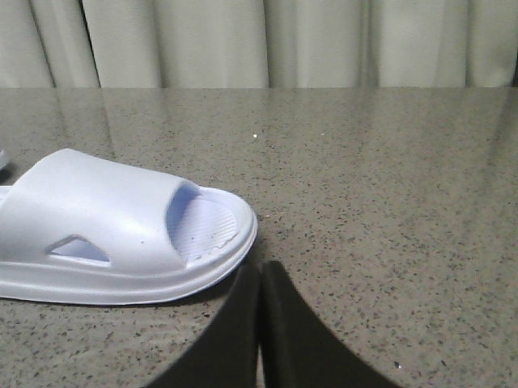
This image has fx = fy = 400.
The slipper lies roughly four inches from the fingertips.
